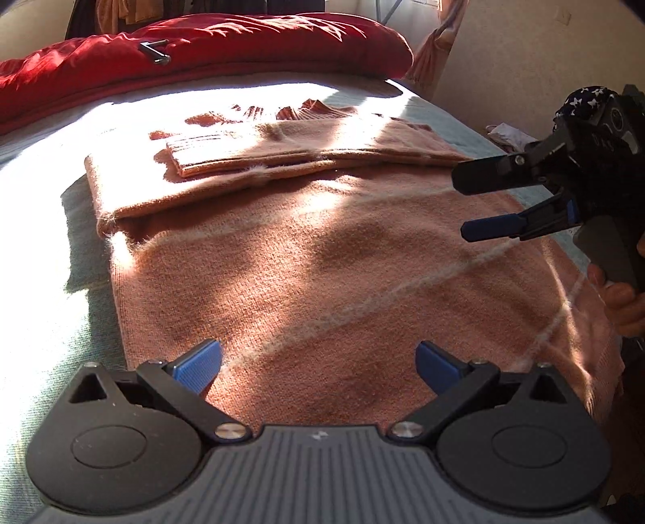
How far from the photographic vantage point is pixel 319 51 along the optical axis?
0.611 metres

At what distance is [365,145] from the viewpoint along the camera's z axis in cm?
30.4

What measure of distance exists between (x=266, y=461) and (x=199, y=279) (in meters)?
0.135

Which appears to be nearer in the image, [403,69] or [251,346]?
[251,346]

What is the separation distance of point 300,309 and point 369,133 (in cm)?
26.5

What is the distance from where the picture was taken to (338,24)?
648 mm

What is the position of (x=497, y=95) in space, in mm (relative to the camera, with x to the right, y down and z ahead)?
(1013, -1011, 1272)

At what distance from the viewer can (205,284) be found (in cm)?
16.6

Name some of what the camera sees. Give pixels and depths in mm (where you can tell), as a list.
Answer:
- bed (36, 346)
- red duvet (226, 48): 492 mm
- salmon sweater (322, 274): 189 mm

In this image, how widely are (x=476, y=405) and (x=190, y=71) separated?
0.688 m

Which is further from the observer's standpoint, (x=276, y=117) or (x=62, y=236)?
(x=276, y=117)

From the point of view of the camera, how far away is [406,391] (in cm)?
15.0

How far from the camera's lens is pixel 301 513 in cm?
3.8

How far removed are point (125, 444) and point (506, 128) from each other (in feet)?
5.071

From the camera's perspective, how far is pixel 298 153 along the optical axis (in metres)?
0.264

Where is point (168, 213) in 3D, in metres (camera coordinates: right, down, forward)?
(-0.108, -0.043, 0.193)

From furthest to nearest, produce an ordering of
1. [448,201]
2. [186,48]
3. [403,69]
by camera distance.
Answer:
[403,69], [186,48], [448,201]

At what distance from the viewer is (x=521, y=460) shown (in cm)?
4.2
